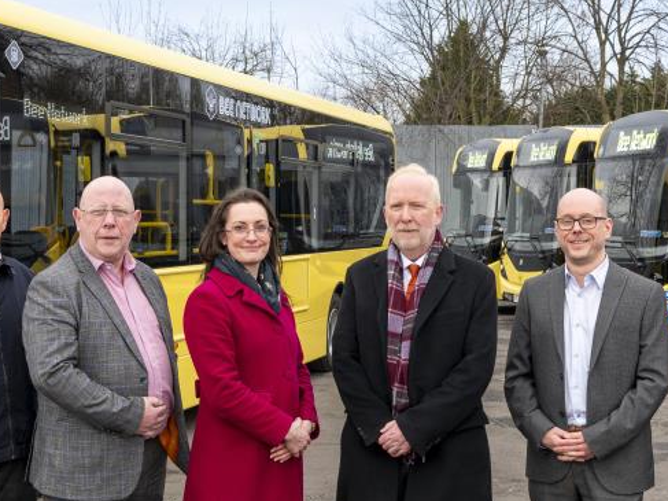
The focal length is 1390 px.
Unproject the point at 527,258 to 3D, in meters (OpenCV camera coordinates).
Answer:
(2.88, 0.12, 20.65)

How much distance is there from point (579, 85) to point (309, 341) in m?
23.1

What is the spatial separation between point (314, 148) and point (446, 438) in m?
9.66

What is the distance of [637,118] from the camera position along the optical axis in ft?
58.8

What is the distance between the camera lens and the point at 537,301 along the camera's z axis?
462cm

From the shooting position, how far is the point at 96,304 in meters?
4.52

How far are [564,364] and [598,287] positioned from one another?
280 mm

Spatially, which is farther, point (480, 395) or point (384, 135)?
point (384, 135)

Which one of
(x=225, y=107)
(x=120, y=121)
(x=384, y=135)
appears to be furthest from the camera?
(x=384, y=135)

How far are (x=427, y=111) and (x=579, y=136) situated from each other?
17.0m

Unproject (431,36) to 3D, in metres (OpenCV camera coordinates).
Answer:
(2.64, -5.76, 37.66)

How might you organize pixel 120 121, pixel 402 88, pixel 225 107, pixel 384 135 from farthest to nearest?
pixel 402 88, pixel 384 135, pixel 225 107, pixel 120 121

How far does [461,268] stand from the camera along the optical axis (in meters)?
4.53

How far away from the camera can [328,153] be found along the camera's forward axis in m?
14.4

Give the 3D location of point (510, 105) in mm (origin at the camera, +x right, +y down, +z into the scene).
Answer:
(4638, -3804, 36402)

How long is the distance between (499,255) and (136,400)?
18438 mm

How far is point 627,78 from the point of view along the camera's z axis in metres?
34.2

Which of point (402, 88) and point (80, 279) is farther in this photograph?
point (402, 88)

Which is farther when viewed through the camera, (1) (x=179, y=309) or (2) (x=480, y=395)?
(1) (x=179, y=309)

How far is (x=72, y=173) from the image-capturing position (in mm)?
8737

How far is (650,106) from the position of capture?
34.6 metres

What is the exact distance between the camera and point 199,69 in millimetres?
11149

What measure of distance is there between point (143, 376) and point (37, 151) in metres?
3.99
